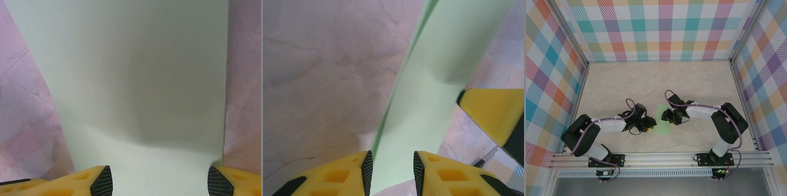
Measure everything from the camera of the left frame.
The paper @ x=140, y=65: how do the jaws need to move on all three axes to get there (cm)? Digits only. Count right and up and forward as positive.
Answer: -0.9, 4.7, 1.4
